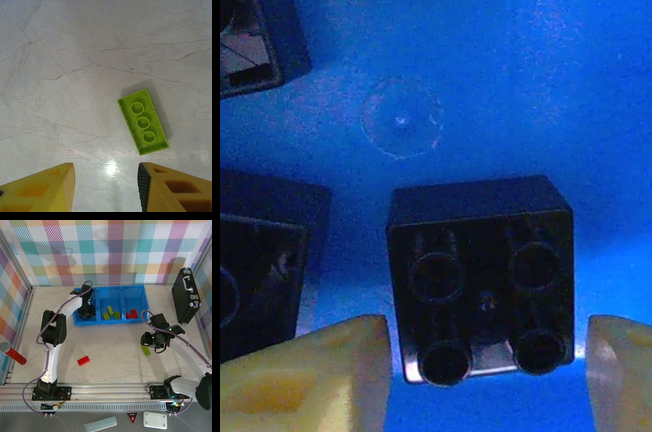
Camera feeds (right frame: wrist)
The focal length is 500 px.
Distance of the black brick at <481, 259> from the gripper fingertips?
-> 0.017 metres
